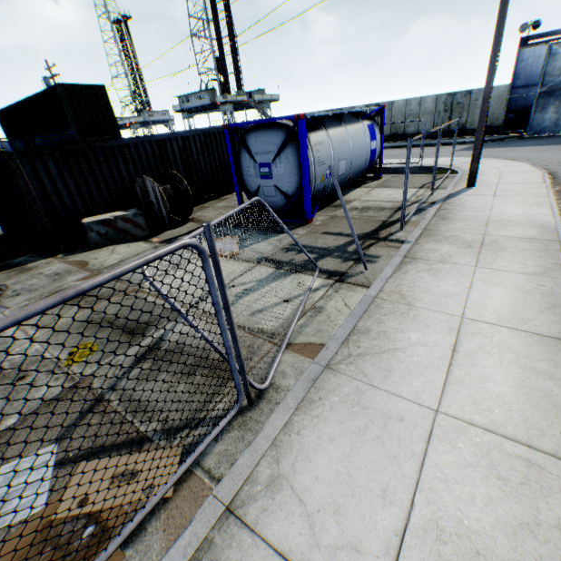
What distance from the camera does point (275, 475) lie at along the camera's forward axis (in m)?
2.72

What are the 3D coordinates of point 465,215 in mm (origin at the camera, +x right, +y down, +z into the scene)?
(5214, -1829, 8156)

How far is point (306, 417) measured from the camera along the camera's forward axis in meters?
3.22

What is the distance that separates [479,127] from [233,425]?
1182 centimetres

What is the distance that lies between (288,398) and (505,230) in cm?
692

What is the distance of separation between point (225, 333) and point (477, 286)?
15.0ft

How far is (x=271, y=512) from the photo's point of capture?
2465 mm

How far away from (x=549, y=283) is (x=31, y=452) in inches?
303

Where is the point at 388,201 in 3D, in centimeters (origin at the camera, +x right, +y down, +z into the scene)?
(381, -277, 1023)

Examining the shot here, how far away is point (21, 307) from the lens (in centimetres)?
637

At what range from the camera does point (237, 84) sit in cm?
4731

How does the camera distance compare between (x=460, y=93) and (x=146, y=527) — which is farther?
(x=460, y=93)

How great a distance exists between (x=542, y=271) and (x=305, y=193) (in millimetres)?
5835

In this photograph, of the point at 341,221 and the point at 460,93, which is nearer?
the point at 341,221

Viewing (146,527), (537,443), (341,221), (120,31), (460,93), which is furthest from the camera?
(120,31)

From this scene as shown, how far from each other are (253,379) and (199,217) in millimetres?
9177

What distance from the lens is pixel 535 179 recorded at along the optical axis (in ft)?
34.8

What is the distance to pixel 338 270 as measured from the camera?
20.3 ft

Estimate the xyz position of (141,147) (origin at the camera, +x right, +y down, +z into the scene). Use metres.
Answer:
(-5.10, -4.88, 10.71)

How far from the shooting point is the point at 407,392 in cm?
334

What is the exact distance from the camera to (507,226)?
715 centimetres

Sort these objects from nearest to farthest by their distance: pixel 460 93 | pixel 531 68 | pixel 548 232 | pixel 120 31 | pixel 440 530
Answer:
pixel 440 530
pixel 548 232
pixel 531 68
pixel 460 93
pixel 120 31

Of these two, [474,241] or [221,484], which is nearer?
[221,484]
